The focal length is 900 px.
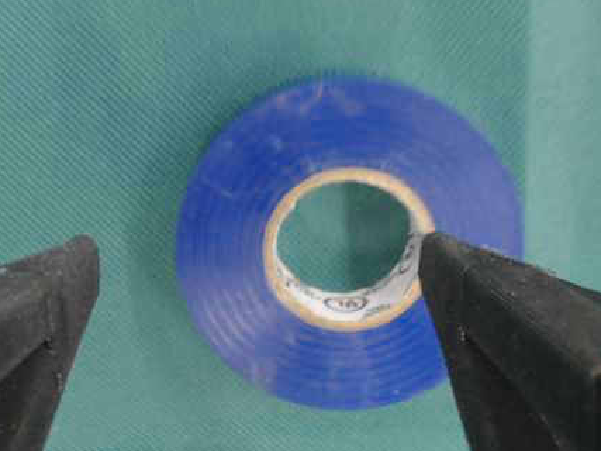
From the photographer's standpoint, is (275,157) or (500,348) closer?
(500,348)

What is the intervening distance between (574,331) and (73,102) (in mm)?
133

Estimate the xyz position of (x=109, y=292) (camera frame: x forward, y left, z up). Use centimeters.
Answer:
(21.5, 4.6, -1.6)

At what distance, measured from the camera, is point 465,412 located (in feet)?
0.458

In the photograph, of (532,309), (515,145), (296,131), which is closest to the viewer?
(532,309)

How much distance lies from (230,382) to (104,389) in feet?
0.103

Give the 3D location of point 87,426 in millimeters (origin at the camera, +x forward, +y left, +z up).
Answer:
(222, 53, -50)

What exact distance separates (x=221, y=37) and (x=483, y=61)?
0.197ft

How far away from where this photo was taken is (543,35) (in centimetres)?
20.7

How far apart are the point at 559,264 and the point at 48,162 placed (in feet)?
0.407

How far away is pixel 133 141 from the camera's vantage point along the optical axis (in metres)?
0.207

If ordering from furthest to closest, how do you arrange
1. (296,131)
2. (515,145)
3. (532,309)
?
1. (515,145)
2. (296,131)
3. (532,309)

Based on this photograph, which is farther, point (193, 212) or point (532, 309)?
point (193, 212)

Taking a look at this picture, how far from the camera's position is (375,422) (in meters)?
0.226

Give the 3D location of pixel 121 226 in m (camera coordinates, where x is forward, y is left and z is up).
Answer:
(0.212, 0.043, 0.000)

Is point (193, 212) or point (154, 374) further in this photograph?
point (154, 374)

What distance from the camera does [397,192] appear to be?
0.196 metres

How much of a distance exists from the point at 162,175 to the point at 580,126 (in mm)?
98

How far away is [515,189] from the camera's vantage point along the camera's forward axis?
19.7cm

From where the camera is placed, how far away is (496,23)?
0.206m

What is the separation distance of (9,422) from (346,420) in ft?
0.366

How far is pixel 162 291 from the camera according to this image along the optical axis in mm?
216

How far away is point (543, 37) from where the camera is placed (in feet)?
0.680
